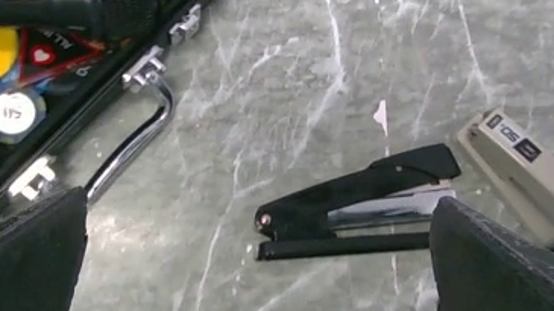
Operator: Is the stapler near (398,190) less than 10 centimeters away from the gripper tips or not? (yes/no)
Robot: no
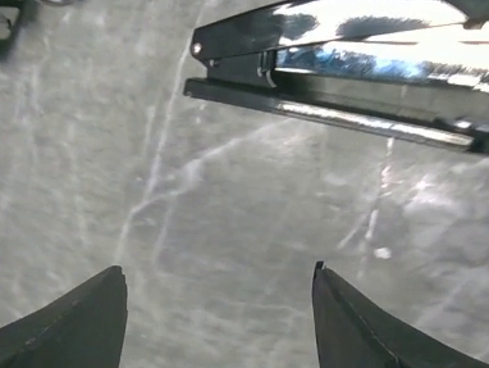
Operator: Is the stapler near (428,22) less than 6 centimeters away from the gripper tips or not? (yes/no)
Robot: no
